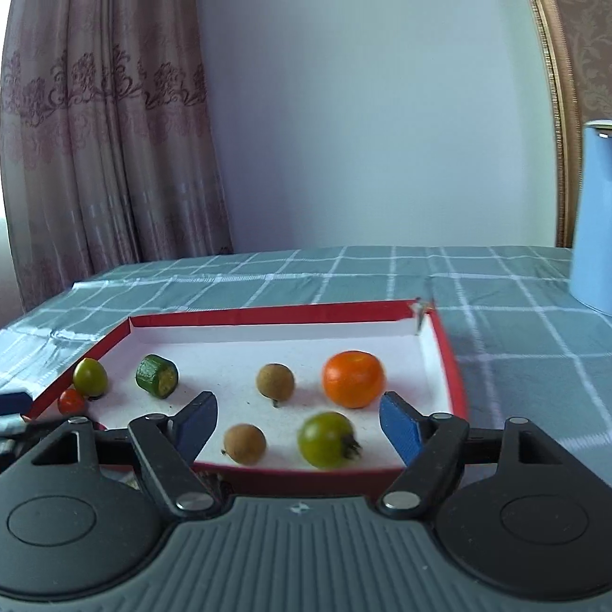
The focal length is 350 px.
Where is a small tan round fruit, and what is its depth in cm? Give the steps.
Pixel: (244, 440)
Edge pixels: (223, 437), (265, 451)
Size in pixels = sqrt((265 - 223)^2 + (451 - 437)^2) = 44 px
Physical size: about 2.6 cm
Distance = focal length * physical size / size in pixels = 350 * 2.6 / 44 = 20.7 cm
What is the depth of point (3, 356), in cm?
38.8
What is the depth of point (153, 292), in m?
0.548
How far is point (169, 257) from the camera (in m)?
1.140
